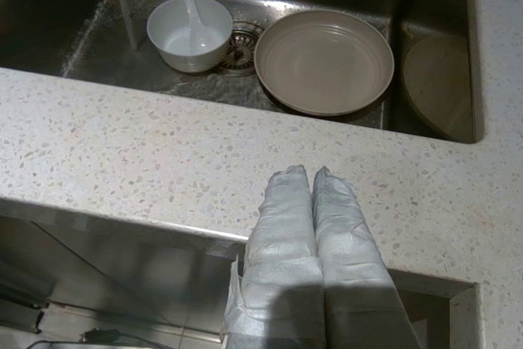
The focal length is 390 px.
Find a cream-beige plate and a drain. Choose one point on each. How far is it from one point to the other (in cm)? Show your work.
Cream-beige plate: at (323, 53), depth ≈ 58.5 cm
Drain: at (238, 65), depth ≈ 58.0 cm
Offset across the image ≈ 13.1 cm
Depth offset = 58.5 − 58.0 = 0.5 cm
Distance = √(offset across the image² + depth offset²) = √(13.1² + 0.5²) = 13.1 cm
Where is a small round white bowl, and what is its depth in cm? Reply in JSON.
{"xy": [169, 19], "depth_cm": 56.7}
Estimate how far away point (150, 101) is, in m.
0.276
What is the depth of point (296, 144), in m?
0.266
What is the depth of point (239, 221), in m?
0.242
